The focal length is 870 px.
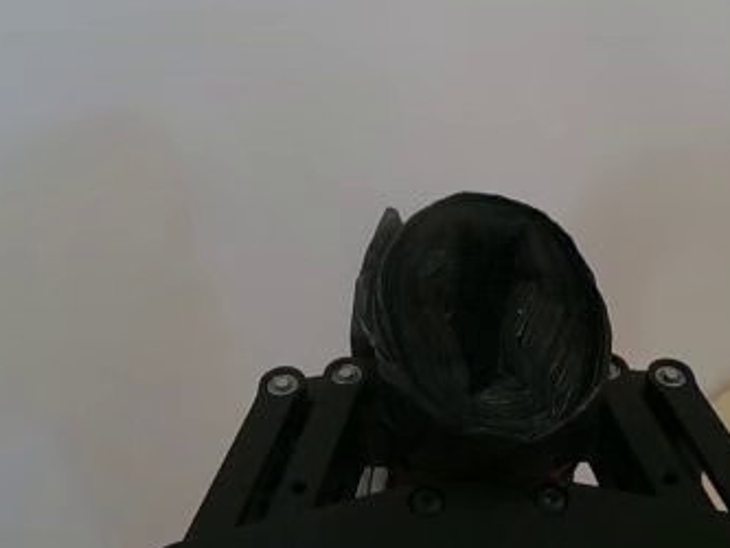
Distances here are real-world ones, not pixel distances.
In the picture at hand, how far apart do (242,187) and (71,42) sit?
2.70 inches

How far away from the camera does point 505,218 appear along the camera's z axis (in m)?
0.153

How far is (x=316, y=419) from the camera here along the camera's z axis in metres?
0.147

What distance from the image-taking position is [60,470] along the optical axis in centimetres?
26.6

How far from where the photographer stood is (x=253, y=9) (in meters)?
0.262

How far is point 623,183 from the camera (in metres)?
0.411

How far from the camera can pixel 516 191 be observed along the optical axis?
36.0cm

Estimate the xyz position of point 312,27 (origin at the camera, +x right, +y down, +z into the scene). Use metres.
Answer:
(-0.017, -0.080, 0.277)

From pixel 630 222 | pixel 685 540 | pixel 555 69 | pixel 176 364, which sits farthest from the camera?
pixel 630 222

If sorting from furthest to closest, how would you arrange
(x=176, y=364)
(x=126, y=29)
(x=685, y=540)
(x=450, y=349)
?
(x=176, y=364) > (x=126, y=29) > (x=450, y=349) > (x=685, y=540)

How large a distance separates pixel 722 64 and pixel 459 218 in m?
0.356

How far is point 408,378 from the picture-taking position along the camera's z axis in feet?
0.462

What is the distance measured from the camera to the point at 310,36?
0.277 metres

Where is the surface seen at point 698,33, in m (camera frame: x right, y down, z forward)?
(0.171, -0.123, 0.421)

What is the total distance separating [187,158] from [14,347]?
0.071 metres

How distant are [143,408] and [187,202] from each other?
6.6 cm

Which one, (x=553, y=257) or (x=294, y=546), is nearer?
(x=294, y=546)

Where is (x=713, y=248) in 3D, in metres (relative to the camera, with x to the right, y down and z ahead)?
(0.202, -0.014, 0.483)

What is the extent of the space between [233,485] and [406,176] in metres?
0.198

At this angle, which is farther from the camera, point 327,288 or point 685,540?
point 327,288

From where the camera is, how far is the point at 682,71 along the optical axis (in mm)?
421

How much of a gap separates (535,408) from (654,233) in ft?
1.079

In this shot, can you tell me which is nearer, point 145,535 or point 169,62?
point 169,62
